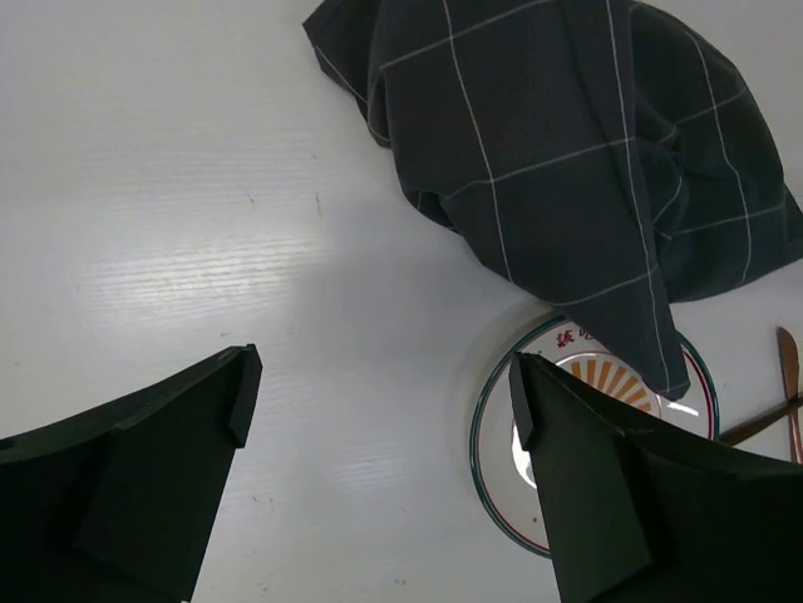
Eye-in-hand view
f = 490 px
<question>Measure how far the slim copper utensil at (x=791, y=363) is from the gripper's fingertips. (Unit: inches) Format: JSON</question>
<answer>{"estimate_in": 16.5}</answer>
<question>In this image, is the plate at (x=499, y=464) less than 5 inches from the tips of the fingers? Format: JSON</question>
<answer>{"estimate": false}</answer>
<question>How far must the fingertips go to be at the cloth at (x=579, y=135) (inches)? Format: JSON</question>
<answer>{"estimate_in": 8.6}</answer>
